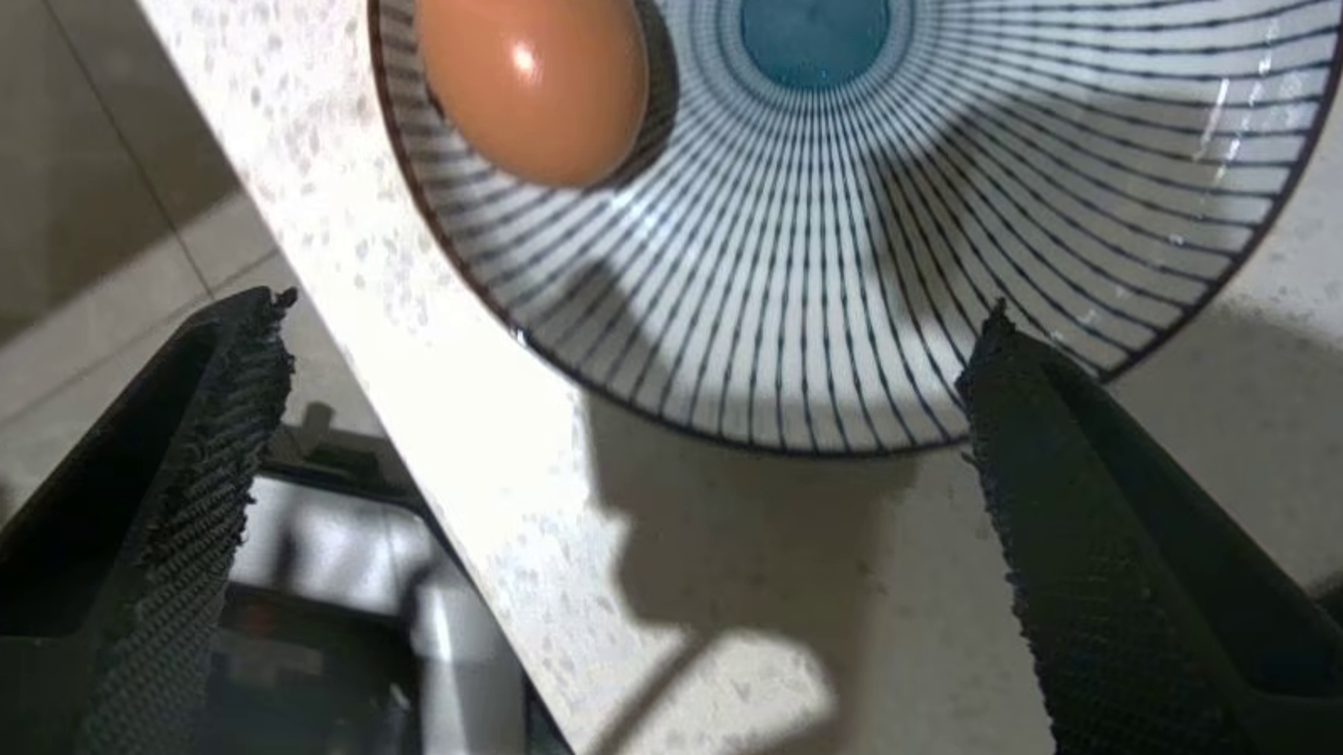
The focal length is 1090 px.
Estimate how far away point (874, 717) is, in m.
0.243
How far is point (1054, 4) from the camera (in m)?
0.218
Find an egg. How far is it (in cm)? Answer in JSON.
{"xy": [528, 34], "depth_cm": 19.7}
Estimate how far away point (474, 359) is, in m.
0.250
